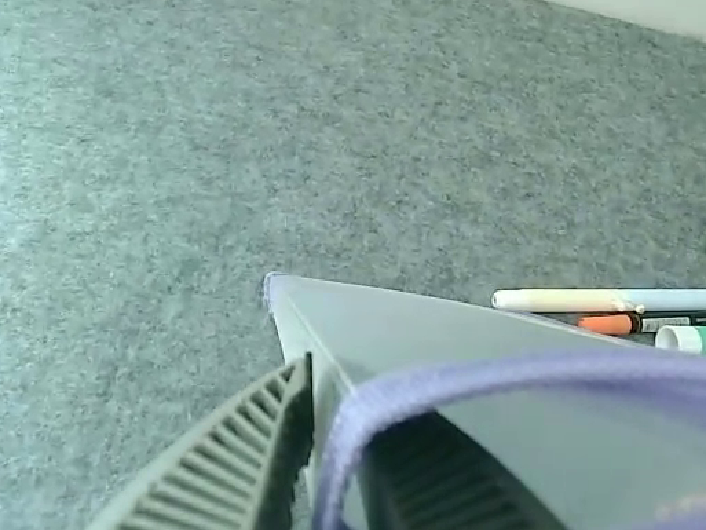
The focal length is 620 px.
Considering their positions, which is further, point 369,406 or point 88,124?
point 88,124

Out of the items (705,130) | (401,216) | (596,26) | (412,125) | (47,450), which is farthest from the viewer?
(596,26)

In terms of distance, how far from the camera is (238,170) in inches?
13.51

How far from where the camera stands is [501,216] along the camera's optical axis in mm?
354

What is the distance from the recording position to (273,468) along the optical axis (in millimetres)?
96

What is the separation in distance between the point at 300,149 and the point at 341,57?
0.086 meters

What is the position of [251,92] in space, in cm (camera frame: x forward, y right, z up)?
(37.5, -6.1, 10.3)

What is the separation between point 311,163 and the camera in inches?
13.95

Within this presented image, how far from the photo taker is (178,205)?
1.065 ft

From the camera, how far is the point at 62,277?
11.57 inches

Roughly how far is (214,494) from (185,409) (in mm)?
192

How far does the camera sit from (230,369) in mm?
282

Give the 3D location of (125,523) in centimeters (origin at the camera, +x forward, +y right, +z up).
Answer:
(8.2, -3.0, -3.4)

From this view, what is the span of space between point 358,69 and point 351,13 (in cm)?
5.6

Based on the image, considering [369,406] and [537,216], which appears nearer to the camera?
[369,406]

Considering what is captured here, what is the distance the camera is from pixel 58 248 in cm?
30.1

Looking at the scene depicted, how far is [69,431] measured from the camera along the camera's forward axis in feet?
0.847

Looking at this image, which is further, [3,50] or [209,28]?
[209,28]

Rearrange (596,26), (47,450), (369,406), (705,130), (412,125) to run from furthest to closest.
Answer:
(596,26) > (705,130) > (412,125) > (47,450) > (369,406)

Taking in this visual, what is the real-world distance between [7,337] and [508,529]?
25.8cm

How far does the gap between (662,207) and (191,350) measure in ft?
0.948

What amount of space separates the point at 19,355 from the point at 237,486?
0.222 meters

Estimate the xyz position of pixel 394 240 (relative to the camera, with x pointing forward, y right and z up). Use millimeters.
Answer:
(335, 22, 13)
